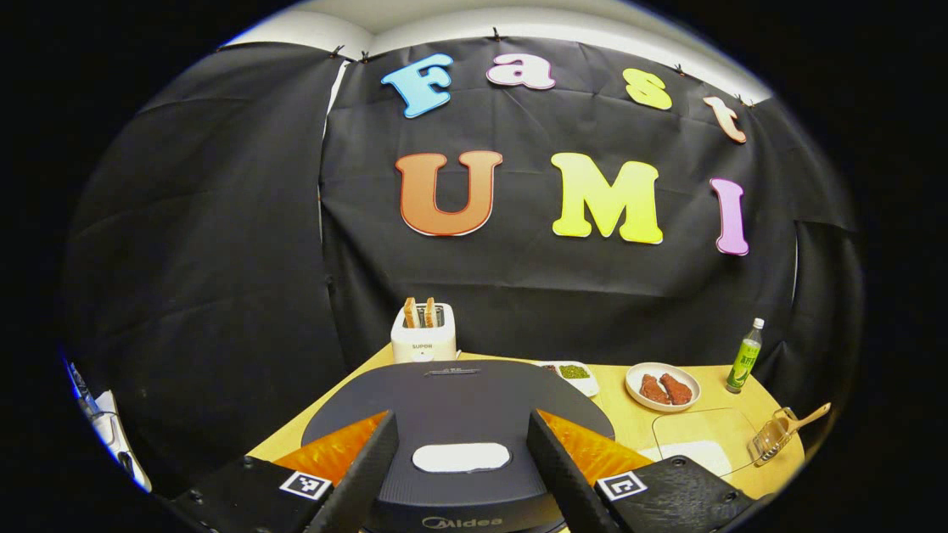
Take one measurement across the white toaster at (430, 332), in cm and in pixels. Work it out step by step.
Actual span ≈ 11.1 cm
Edge pixels: (390, 336), (454, 331)
Span in the image = √((454 - 390)² + (336 - 331)²) = 64 px
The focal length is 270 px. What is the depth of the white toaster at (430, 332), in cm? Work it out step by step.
Depth = focal length × actual span / span in the image = 270 × 11.1 / 64 = 46.8 cm
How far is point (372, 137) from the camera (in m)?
0.67
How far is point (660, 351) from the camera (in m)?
0.74
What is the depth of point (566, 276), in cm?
73.5
